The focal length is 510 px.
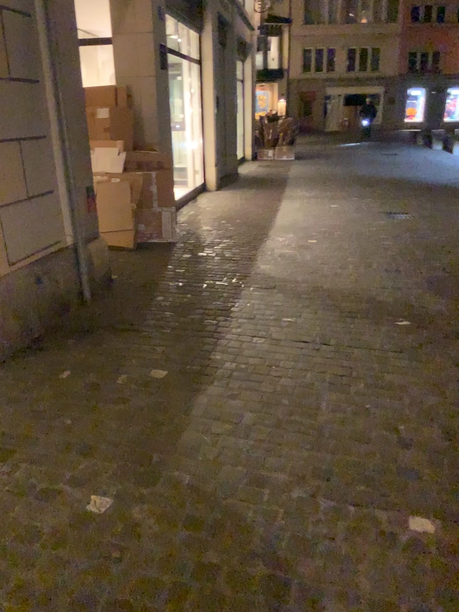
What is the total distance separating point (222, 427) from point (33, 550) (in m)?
0.96

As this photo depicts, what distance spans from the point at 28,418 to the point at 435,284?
3497 millimetres

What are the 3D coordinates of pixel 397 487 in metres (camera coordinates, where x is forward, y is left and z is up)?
(2.00, -0.67, -0.74)

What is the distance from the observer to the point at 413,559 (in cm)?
167

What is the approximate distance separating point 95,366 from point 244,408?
0.97 meters

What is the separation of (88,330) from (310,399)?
5.37 ft

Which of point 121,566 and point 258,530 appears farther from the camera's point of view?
point 258,530

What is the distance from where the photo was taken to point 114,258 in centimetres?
479

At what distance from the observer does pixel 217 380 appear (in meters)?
2.81

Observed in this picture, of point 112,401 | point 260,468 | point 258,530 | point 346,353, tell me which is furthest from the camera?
point 346,353

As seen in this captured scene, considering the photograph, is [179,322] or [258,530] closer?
[258,530]

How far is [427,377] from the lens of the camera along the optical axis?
2842 millimetres

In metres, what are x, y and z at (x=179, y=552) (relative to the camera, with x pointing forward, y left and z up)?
(1.69, 0.16, -0.84)

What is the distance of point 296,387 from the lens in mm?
2730

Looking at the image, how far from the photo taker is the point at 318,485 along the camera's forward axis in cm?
201

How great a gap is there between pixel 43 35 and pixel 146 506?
2926mm

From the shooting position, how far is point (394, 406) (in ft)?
8.38

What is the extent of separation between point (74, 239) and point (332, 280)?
221 centimetres

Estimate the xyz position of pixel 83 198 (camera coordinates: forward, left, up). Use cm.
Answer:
(397, 114, 79)

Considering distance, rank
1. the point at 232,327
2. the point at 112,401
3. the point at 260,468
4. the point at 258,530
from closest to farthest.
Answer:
1. the point at 258,530
2. the point at 260,468
3. the point at 112,401
4. the point at 232,327

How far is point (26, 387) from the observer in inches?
107

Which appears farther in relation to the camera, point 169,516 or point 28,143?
point 28,143

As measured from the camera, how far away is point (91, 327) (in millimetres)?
3480
